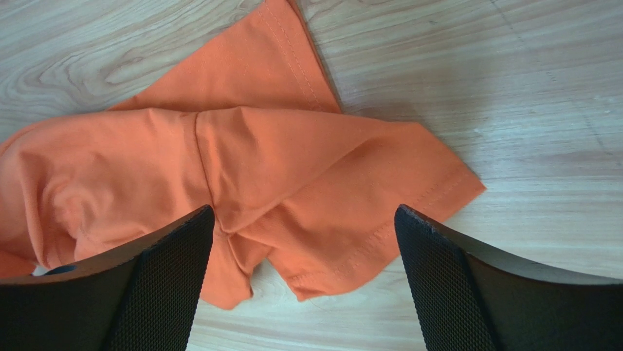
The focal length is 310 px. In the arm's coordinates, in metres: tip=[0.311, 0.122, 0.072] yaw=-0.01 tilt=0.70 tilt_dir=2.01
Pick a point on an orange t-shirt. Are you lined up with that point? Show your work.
Orange t-shirt: at (292, 161)
Spot straight below the gripper: (333, 184)
Error right in the picture ~ -0.023 m
Error up in the picture ~ 0.014 m
Picture right, in the arm's axes = (cos(yaw), sin(yaw)) = (cos(-0.01), sin(-0.01)) = (1.000, -0.010)
Picture up, in the arm's axes = (-sin(yaw), cos(yaw)) = (0.010, 1.000)
Move = error right * picture right + error up * picture up = -0.023 * (1.000, -0.010) + 0.014 * (0.010, 1.000) = (-0.023, 0.014) m
Goal = tip + move = (0.311, 0.122) + (-0.023, 0.014) = (0.288, 0.136) m
Distance to move = sqrt((-0.023)**2 + 0.014**2) = 0.027 m
Lined up (within 0.02 m)? 0.027 >= 0.02, so no
